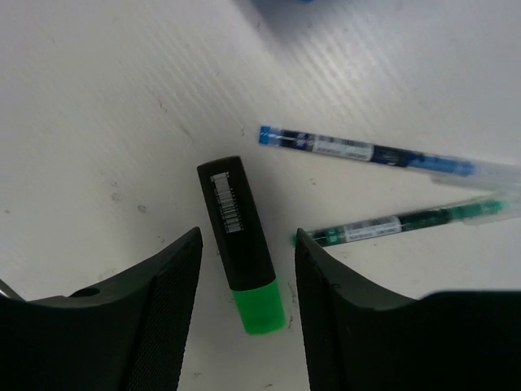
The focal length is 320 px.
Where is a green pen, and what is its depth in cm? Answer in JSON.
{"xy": [503, 207], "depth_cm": 17.6}
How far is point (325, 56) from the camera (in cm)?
15.6
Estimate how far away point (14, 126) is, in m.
0.170
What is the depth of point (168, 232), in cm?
18.7
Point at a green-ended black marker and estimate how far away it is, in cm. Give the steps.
Pixel: (229, 199)
Edges: (220, 252), (265, 240)
Span in the image = √((265 - 220)² + (252 - 240)²) = 47 px
Physical span ≈ 2.6 cm
Distance = focal length · physical span / span in the image = 320 · 2.6 / 47 = 17.7 cm
